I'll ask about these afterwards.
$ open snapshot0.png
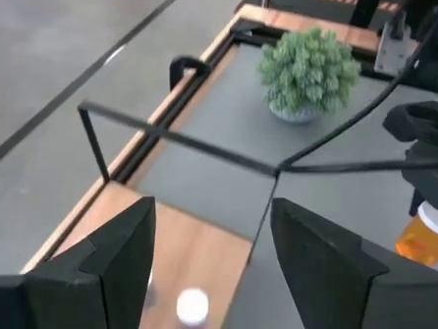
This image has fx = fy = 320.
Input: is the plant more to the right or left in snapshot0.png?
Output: Right
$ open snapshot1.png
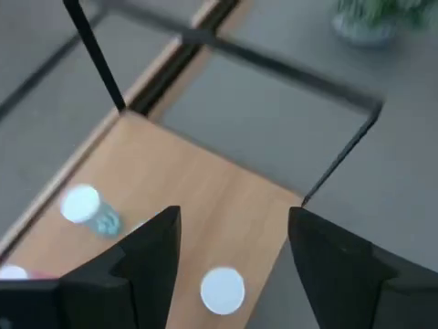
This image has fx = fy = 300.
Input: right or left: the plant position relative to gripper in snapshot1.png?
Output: Right
